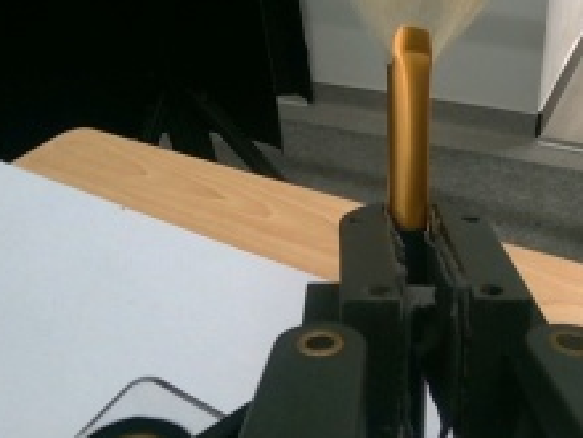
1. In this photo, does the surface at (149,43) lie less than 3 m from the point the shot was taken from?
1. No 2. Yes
2
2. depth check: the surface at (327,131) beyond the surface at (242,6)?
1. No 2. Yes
2
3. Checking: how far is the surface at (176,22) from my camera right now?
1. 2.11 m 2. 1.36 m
2
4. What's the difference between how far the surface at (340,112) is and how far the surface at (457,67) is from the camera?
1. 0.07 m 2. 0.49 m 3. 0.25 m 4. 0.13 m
3
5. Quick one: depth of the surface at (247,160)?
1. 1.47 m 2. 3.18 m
1
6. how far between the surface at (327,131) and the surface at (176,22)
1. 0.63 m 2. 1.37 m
1
